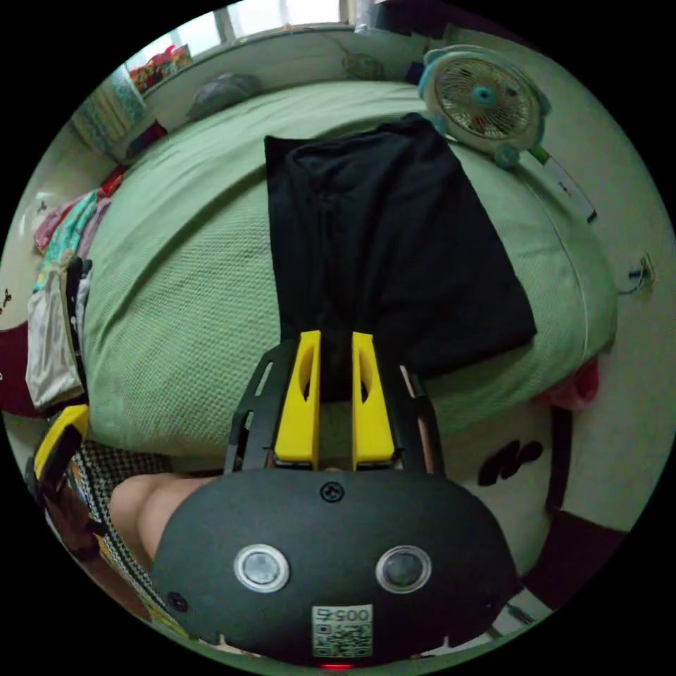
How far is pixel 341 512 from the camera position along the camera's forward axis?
40 millimetres
